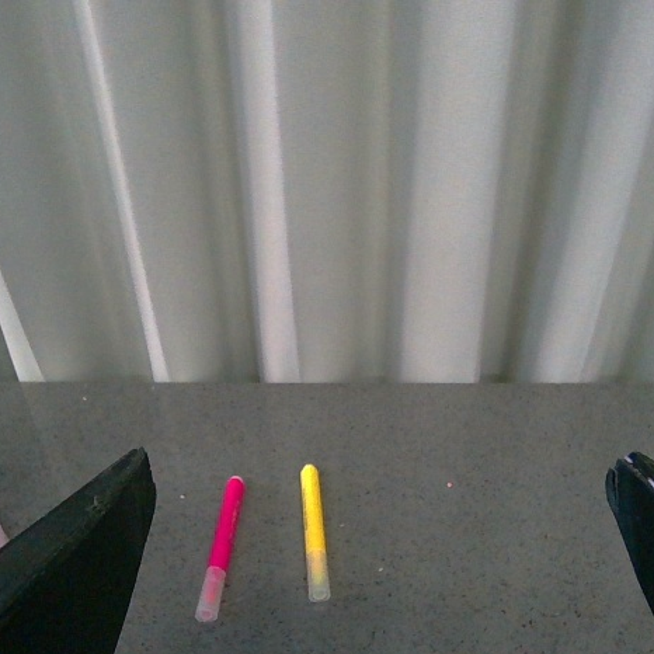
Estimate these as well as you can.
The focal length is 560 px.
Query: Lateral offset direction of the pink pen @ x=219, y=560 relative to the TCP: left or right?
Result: Left, I think.
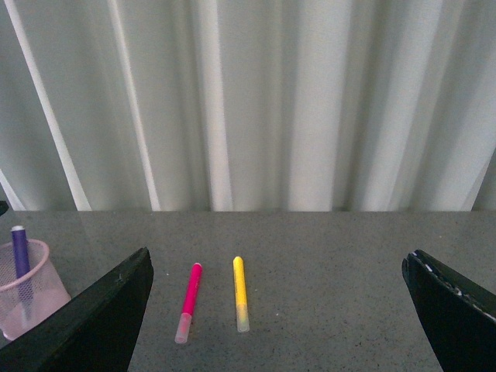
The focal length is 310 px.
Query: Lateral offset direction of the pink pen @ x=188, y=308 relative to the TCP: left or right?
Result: Left, I think.
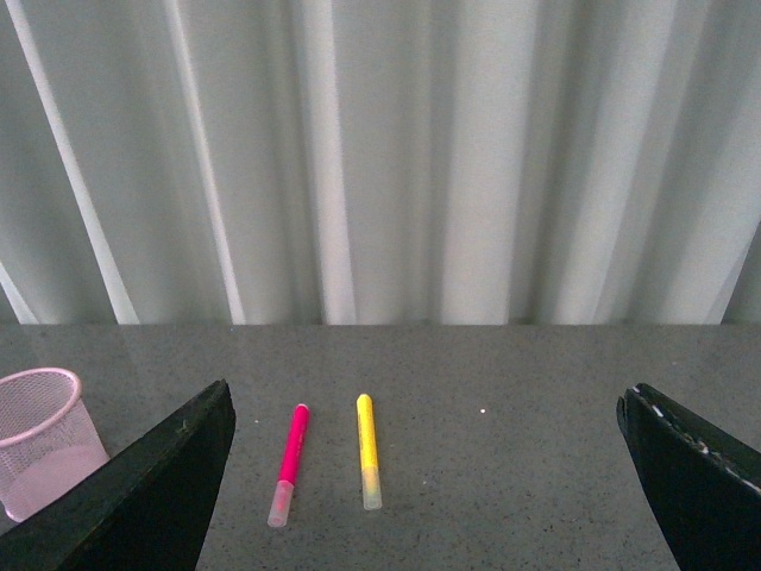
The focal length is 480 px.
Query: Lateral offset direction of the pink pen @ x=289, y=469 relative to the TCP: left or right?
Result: Left, I think.
